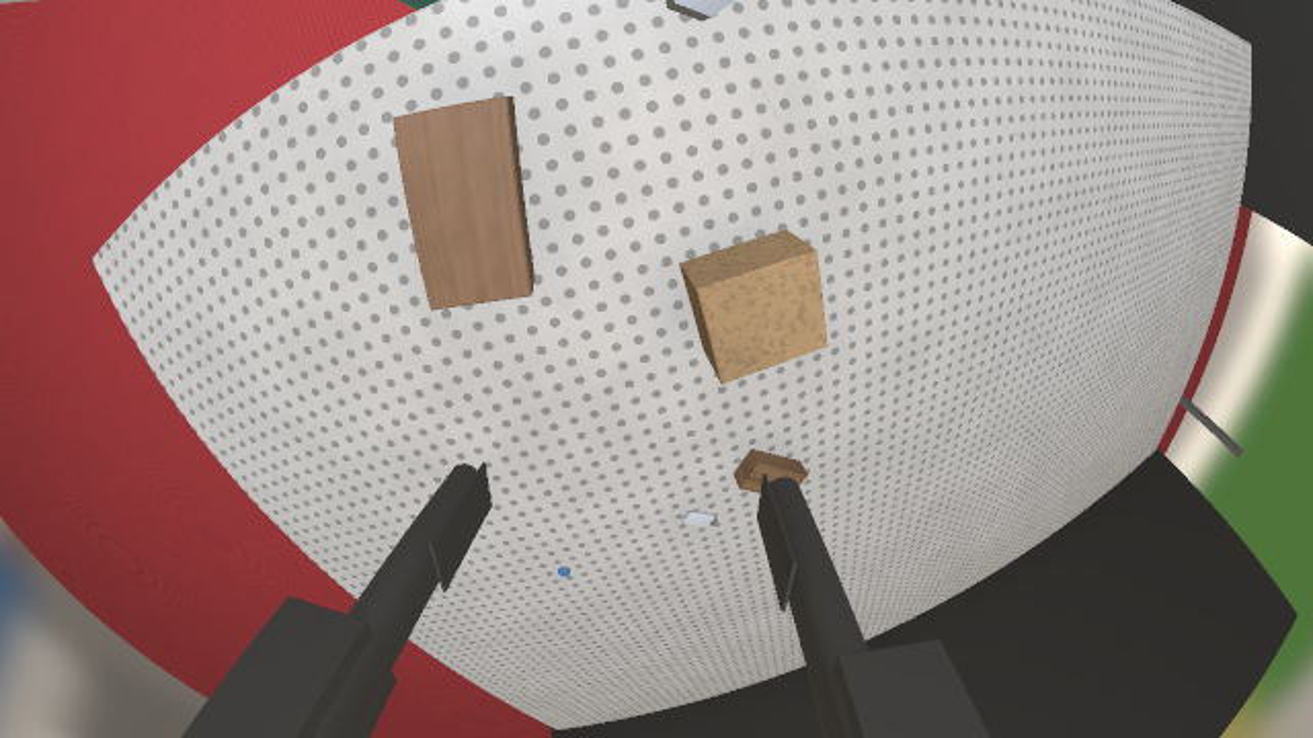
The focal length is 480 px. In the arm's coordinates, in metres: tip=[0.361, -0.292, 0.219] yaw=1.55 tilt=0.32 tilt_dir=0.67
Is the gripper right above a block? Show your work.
Block: pixel (466, 201)
Spot straight below the gripper: (585, 277)
Offset right in the image ~ -0.054 m
Offset up in the image ~ 0.054 m
Image right, in the arm's axes = (cos(yaw), sin(yaw)) = (cos(1.55), sin(1.55)) = (0.021, 1.000)
Image up, in the arm's axes = (-sin(yaw), cos(yaw)) = (-1.000, 0.021)
Move = offset right * image right + offset up * image up = -0.054 * (0.021, 1.000) + 0.054 * (-1.000, 0.021) = (-0.055, -0.053) m
New position = tip + move = (0.361, -0.292) + (-0.055, -0.053) = (0.306, -0.345) m
Length of the move = sqrt((-0.055)**2 + (-0.053)**2) = 0.076 m
Lined up (within 0.02 m)? 0.076 >= 0.02, so no
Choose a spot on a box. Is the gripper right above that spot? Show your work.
Box: pixel (758, 304)
Spot straight below the gripper: (585, 277)
Offset right in the image ~ 0.085 m
Offset up in the image ~ -0.003 m
Image right, in the arm's axes = (cos(yaw), sin(yaw)) = (cos(1.55), sin(1.55)) = (0.021, 1.000)
Image up, in the arm's axes = (-sin(yaw), cos(yaw)) = (-1.000, 0.021)
Move = offset right * image right + offset up * image up = 0.085 * (0.021, 1.000) + (-0.003) * (-1.000, 0.021) = (0.005, 0.085) m
New position = tip + move = (0.361, -0.292) + (0.005, 0.085) = (0.366, -0.207) m
Length of the move = sqrt(0.005**2 + 0.085**2) = 0.085 m
Lined up (within 0.02 m)? 0.085 >= 0.02, so no
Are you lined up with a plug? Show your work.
Plug: pixel (698, 519)
Spot straight below the gripper: (585, 277)
Offset right in the image ~ 0.077 m
Offset up in the image ~ -0.209 m
Image right, in the arm's axes = (cos(yaw), sin(yaw)) = (cos(1.55), sin(1.55)) = (0.021, 1.000)
Image up, in the arm's axes = (-sin(yaw), cos(yaw)) = (-1.000, 0.021)
Move = offset right * image right + offset up * image up = 0.077 * (0.021, 1.000) + (-0.209) * (-1.000, 0.021) = (0.211, 0.073) m
New position = tip + move = (0.361, -0.292) + (0.211, 0.073) = (0.572, -0.219) m
Length of the move = sqrt(0.211**2 + 0.073**2) = 0.223 m
Lined up (within 0.02 m)? 0.223 >= 0.02, so no
